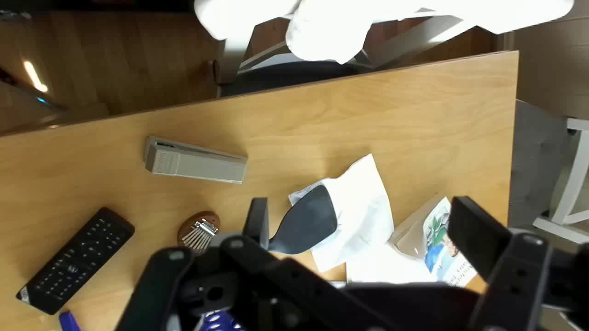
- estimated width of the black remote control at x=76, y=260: 2 inches
